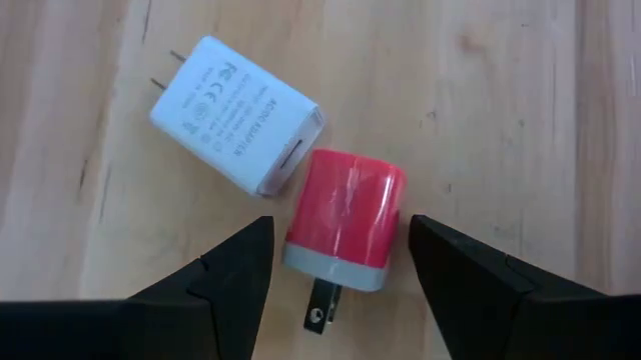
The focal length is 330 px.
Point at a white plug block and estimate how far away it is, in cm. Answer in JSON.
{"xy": [230, 111], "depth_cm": 10.2}
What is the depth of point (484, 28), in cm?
11.2
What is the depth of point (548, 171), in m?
0.103
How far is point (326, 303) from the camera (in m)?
0.091
